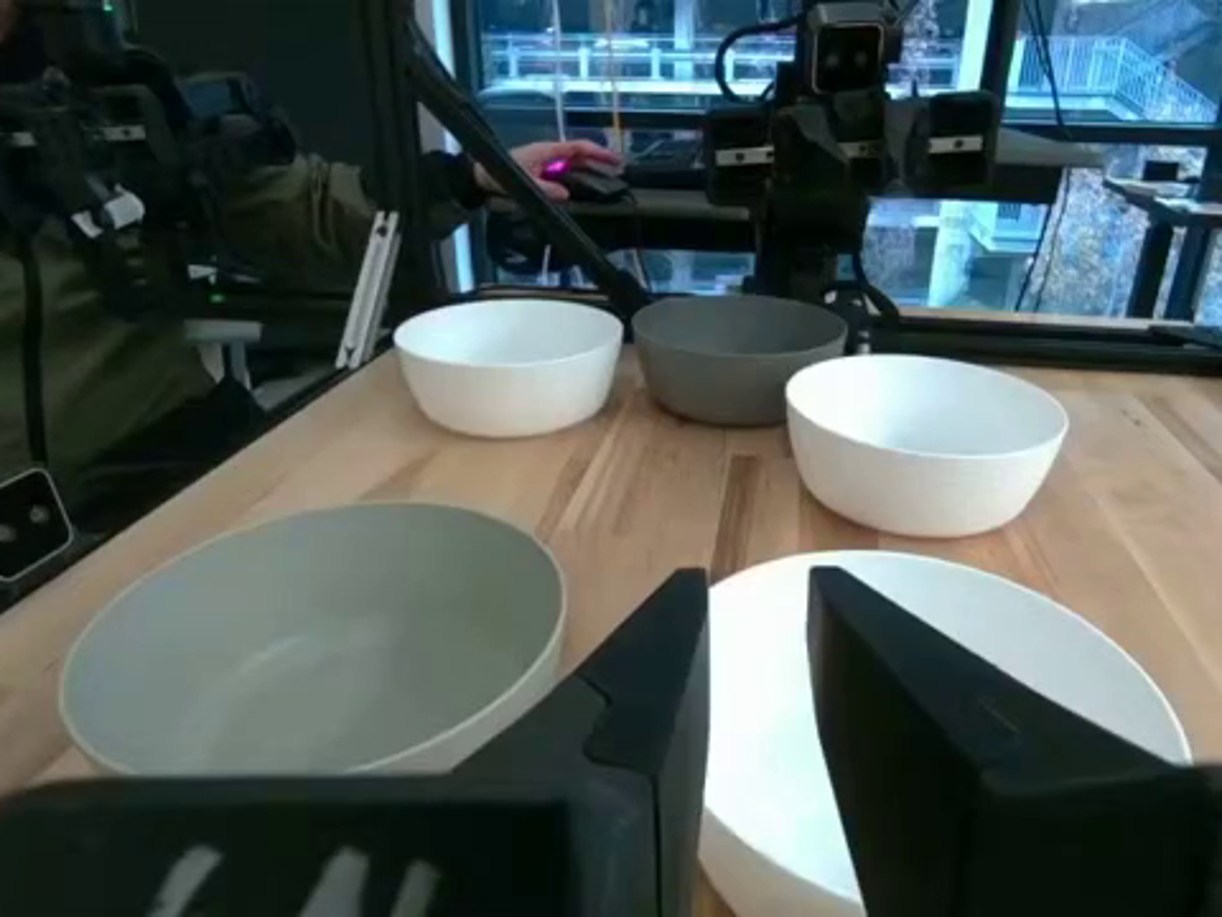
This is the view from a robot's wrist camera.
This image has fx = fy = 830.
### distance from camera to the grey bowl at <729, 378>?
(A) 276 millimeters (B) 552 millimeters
(B) 552 millimeters

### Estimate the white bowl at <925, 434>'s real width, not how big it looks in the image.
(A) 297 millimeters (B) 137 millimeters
(B) 137 millimeters

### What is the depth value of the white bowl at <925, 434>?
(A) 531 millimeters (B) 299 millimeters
(A) 531 millimeters

